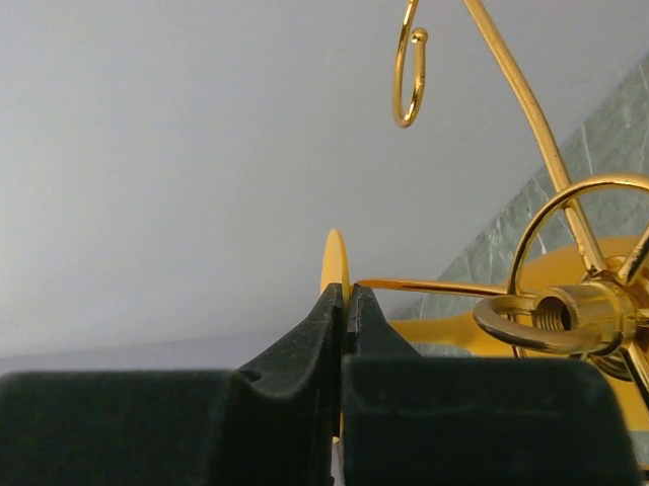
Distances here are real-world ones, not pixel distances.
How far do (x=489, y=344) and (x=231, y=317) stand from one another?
72.4cm

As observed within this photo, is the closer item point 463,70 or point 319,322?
point 319,322

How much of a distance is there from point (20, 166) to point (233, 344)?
1.844ft

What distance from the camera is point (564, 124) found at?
0.459 m

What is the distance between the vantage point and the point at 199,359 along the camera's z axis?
89.3cm

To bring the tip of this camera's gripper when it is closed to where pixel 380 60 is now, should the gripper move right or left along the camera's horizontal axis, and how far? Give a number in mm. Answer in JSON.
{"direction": "right", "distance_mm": 39}

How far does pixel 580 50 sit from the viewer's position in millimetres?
376

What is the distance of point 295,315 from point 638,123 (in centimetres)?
65.4

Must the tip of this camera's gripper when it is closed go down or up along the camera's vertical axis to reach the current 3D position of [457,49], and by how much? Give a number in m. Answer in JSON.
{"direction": "up", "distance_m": 0.186}

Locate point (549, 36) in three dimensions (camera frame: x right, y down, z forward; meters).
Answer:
(0.196, -0.181, 0.363)

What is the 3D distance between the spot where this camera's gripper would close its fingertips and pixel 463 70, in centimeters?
32.0

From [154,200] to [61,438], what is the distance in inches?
20.07

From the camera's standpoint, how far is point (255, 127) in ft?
1.398

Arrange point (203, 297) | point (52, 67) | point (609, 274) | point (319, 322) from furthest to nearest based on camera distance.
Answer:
1. point (203, 297)
2. point (52, 67)
3. point (319, 322)
4. point (609, 274)

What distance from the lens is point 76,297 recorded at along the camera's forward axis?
68.0cm

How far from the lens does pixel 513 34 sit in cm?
36.0

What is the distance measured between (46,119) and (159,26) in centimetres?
14.4

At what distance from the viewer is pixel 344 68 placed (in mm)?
376

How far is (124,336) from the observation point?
0.839m

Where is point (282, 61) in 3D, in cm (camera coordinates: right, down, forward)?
(-3.4, -14.9, 36.4)

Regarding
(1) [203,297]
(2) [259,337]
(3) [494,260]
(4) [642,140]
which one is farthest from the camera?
(2) [259,337]

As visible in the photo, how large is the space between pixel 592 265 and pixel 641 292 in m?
0.011

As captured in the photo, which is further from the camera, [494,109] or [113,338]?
[113,338]

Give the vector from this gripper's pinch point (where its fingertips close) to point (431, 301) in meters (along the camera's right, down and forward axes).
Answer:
(0.190, 0.091, 0.655)

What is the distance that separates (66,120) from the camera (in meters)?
0.400

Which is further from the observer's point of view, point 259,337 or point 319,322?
point 259,337

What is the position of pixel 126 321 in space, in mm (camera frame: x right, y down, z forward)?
(-334, 133, 782)
